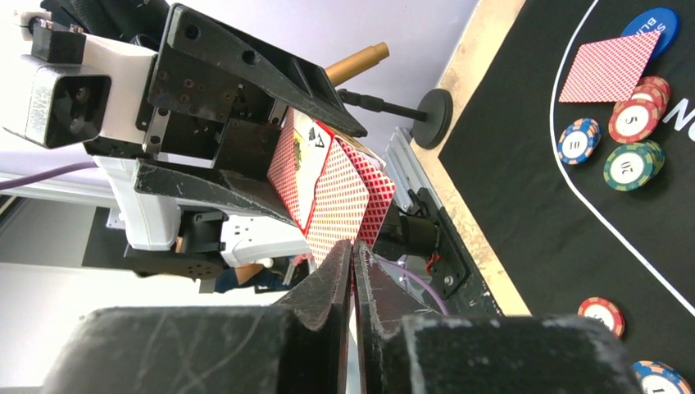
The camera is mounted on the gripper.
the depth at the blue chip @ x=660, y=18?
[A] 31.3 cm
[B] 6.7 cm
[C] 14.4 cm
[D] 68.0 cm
A
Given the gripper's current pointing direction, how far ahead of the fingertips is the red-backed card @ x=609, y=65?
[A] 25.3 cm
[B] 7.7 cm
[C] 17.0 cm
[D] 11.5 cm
A
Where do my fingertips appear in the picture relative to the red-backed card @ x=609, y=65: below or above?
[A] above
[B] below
B
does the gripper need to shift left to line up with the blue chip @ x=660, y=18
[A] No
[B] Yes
A
